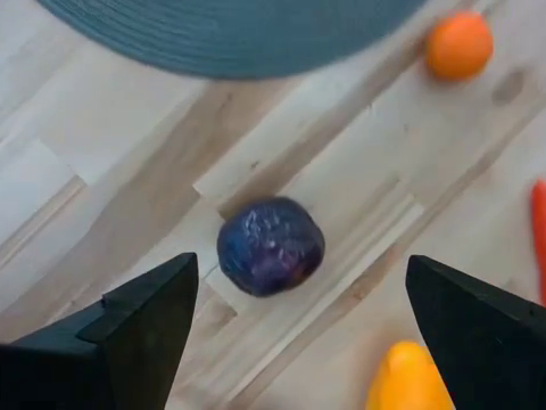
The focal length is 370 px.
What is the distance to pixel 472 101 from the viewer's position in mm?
272

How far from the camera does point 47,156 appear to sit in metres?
0.233

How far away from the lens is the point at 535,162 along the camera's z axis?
0.931 ft

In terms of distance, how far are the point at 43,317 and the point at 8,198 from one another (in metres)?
0.080

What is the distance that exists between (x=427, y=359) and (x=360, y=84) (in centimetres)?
19.3

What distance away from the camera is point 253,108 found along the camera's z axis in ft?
0.817

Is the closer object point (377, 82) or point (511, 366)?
point (511, 366)

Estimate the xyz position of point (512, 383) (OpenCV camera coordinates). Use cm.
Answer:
(4.5, 3.3, 6.7)

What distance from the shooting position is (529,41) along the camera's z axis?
0.273 meters

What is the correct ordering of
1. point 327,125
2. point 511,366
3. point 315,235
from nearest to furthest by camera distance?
1. point 511,366
2. point 315,235
3. point 327,125

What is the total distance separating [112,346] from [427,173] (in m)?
0.259

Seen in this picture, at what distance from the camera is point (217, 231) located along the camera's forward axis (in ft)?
0.832

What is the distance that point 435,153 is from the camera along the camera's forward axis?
271mm

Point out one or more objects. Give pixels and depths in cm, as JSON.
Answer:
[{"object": "purple plum", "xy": [271, 246], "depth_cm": 20.8}]

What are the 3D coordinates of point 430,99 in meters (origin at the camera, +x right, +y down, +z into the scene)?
(0.115, -0.077, 0.266)

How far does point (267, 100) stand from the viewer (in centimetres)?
25.0

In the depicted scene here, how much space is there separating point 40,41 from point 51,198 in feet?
0.318

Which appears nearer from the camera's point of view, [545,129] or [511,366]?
[511,366]
